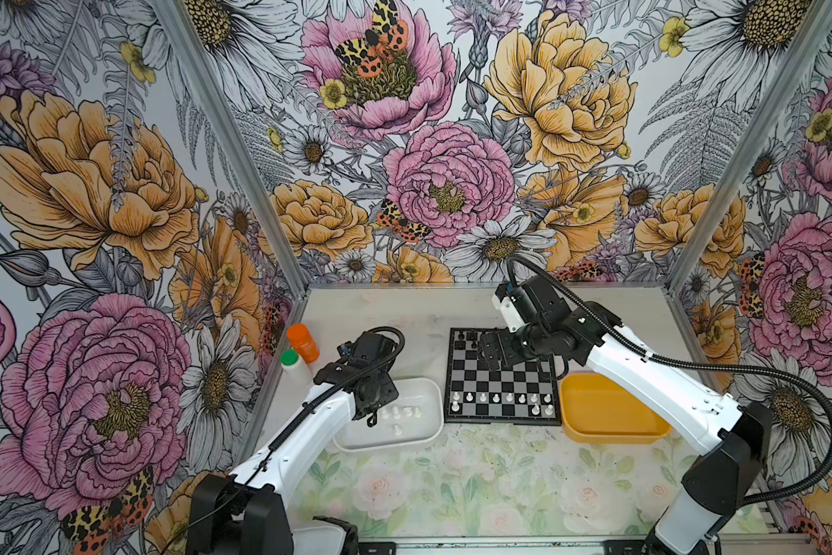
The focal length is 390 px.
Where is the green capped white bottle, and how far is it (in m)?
(296, 371), 0.953 m
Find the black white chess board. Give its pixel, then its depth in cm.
(524, 393), 96.4 cm
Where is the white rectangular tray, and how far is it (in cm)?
(416, 417), 94.1 cm
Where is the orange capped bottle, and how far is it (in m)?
(299, 335), 0.978 m
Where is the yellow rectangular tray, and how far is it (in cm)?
(583, 405), 99.1 cm
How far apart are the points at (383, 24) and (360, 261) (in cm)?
62.4
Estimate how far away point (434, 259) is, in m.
1.22
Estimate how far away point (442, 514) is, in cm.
81.2
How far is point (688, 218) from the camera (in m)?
1.12
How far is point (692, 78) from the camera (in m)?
0.85
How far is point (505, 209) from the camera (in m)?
1.08
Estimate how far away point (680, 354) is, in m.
1.09
